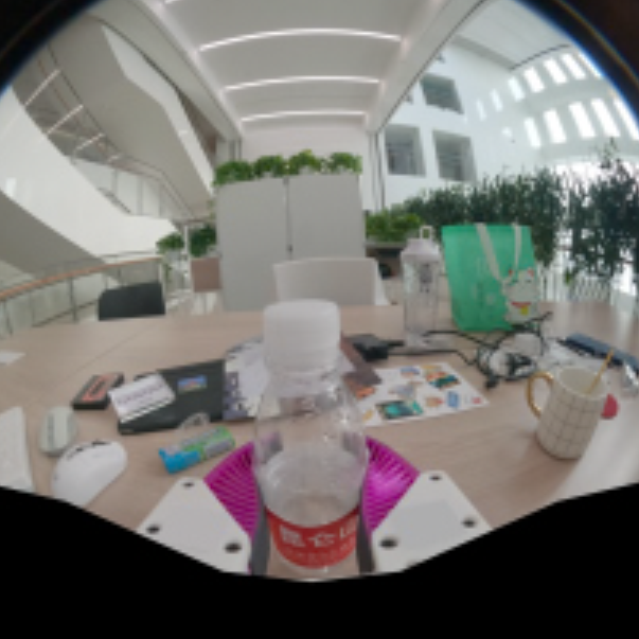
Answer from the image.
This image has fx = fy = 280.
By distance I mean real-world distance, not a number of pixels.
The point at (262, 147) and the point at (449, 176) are 4.47 meters apart.
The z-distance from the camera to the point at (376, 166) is 5.46 meters.
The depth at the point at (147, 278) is 4.24 meters.
